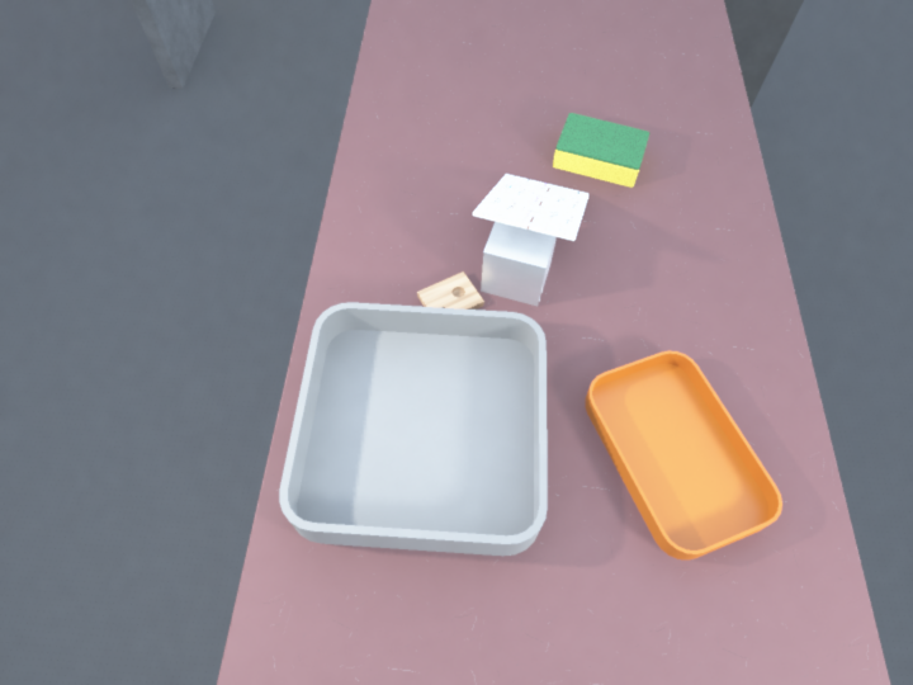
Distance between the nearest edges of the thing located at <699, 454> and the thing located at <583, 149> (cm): 26.3 cm
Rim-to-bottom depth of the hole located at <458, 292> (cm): 0.6 cm
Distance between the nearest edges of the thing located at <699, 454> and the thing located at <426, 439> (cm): 4.8 cm
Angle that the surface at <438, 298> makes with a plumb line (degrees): 90 degrees
